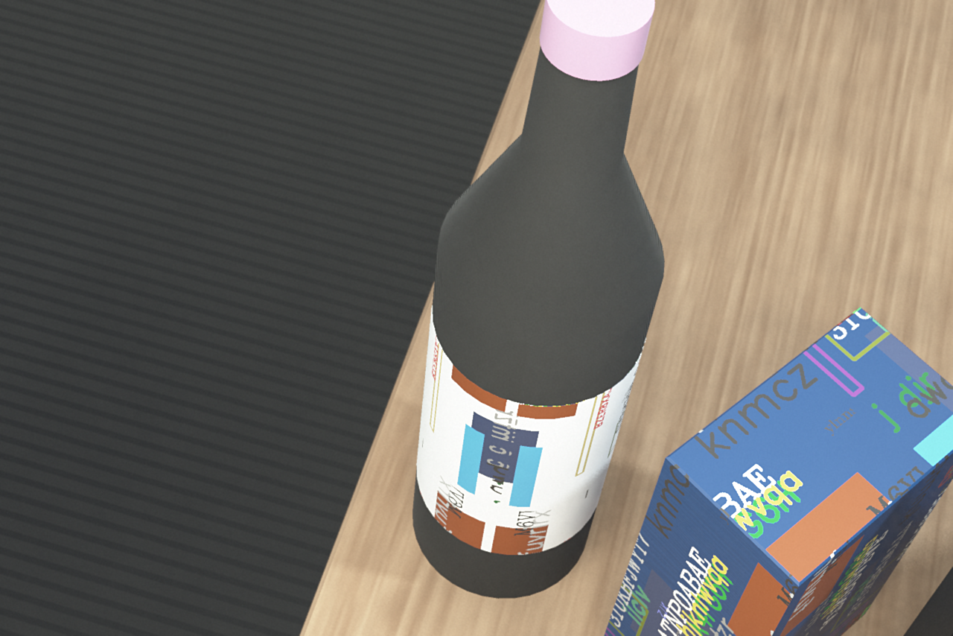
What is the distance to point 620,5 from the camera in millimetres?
439

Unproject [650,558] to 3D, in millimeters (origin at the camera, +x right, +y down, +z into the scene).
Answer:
(62, 86, 573)

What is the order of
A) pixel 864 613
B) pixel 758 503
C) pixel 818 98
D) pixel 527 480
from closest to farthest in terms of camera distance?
pixel 758 503
pixel 527 480
pixel 864 613
pixel 818 98

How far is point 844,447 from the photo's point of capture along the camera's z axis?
0.533 m

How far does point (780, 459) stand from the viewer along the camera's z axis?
1.732ft

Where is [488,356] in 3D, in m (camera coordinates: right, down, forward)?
(0.004, 0.013, 0.527)

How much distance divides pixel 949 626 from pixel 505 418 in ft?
0.579

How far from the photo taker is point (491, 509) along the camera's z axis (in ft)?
1.981

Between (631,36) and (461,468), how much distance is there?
8.28 inches

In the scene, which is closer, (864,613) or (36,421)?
(864,613)

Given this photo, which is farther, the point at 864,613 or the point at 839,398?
the point at 864,613

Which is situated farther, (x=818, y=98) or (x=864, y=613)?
(x=818, y=98)

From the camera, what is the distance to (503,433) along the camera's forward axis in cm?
55.9

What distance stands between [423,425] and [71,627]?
90.5cm

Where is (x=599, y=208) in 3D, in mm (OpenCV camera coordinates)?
(38, -34, 489)

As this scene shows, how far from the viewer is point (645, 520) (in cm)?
56.0

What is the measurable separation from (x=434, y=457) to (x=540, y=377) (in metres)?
0.094

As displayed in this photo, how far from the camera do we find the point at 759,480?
523 millimetres

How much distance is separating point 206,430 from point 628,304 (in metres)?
1.082

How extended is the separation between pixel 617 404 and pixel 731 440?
50 millimetres

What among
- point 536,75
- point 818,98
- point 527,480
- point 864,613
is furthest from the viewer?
point 818,98

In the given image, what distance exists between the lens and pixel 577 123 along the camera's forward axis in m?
0.461

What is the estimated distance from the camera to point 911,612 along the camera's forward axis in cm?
67.5
